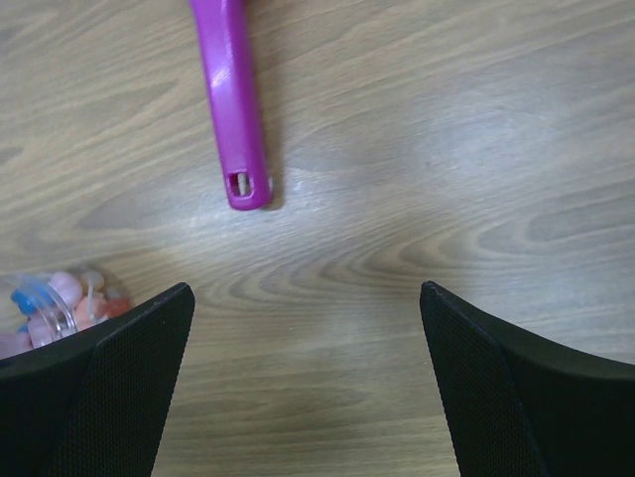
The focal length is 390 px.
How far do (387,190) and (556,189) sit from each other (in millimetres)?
85

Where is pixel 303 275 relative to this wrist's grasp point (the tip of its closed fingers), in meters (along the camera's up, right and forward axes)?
(-0.001, -0.004, 0.083)

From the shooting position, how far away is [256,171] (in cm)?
21.0

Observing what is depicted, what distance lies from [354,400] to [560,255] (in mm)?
139

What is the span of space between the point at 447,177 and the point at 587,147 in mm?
67

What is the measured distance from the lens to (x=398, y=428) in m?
0.23

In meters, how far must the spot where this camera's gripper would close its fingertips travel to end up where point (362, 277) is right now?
0.08

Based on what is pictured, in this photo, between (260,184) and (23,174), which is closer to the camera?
(260,184)

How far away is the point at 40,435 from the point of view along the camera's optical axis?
7.0 centimetres

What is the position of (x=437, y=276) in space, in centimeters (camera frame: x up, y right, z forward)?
(-2.0, 6.4, 21.3)

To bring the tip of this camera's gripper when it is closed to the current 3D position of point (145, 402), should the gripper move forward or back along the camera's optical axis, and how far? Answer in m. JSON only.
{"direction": "back", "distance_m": 0.038}

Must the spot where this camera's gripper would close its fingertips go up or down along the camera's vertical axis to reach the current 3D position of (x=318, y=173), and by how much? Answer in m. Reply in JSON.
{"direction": "up", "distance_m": 0.058}

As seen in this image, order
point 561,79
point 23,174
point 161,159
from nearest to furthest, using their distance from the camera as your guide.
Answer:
point 561,79, point 161,159, point 23,174

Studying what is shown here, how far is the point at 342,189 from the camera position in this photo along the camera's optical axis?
0.22 meters

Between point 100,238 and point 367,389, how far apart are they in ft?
0.67

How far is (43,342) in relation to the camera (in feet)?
0.79

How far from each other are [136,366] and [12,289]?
0.26 metres

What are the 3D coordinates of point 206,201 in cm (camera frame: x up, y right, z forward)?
(2.5, -7.1, 24.5)

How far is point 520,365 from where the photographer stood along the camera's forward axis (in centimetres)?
7.7

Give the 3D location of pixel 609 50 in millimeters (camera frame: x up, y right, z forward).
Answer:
(91, 138, 184)

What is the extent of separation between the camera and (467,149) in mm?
204

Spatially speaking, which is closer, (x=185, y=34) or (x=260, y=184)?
(x=260, y=184)

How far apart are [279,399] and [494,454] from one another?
17.5 centimetres

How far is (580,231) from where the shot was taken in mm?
194

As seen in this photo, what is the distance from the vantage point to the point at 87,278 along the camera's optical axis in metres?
0.27

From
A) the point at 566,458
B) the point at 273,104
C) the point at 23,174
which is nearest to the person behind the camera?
the point at 566,458

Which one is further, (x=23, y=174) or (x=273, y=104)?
(x=23, y=174)
